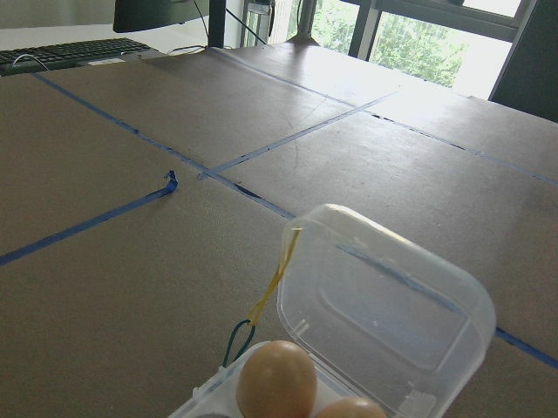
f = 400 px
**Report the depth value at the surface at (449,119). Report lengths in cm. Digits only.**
82.6

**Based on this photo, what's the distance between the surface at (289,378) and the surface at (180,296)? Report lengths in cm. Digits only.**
14.1

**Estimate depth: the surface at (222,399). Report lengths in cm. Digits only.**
21.9

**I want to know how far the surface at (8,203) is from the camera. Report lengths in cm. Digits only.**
37.7

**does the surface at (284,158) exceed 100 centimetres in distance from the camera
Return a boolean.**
False

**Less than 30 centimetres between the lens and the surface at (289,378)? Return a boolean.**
True

